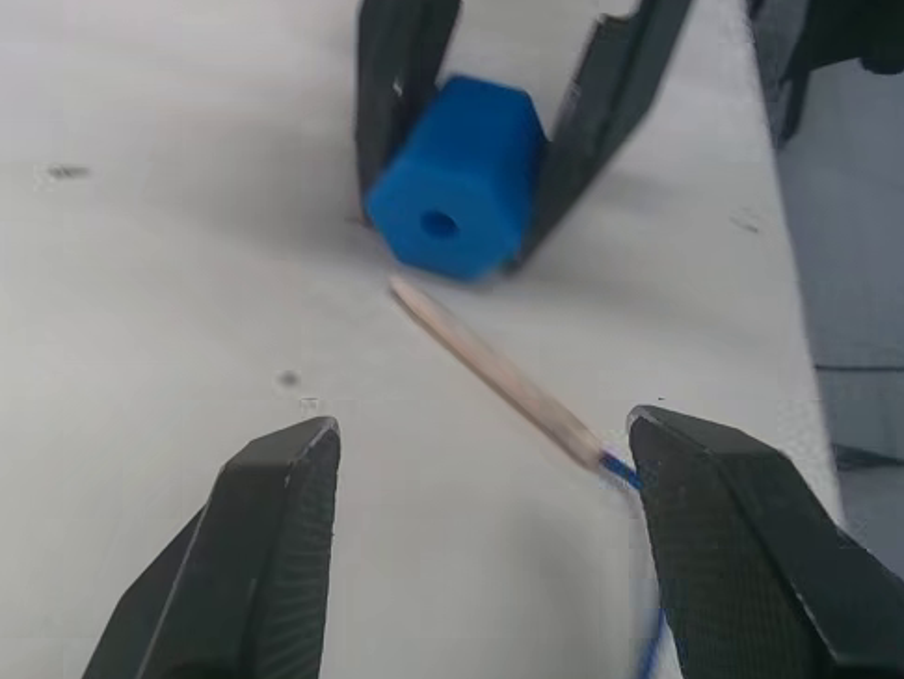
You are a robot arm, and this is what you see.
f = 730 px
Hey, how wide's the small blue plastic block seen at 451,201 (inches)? Approximately 1.1 in.
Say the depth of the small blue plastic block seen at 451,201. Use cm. Approximately 13.7 cm.
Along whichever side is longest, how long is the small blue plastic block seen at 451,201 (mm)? Approximately 40 mm.
